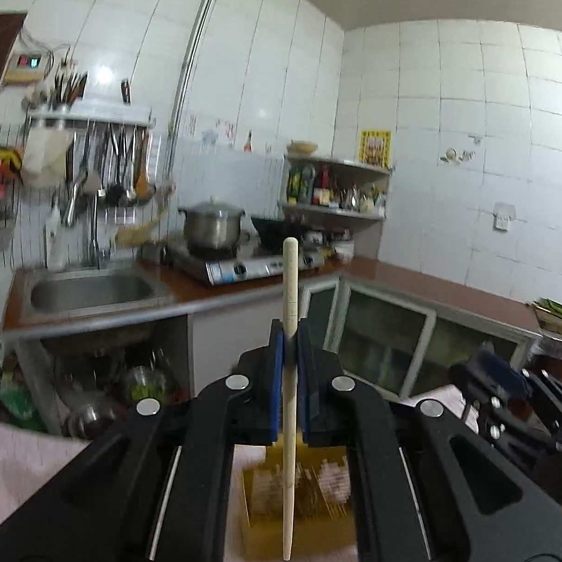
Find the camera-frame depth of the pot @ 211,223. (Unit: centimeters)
About 108.8 cm

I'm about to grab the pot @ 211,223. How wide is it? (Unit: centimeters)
About 23.5 cm

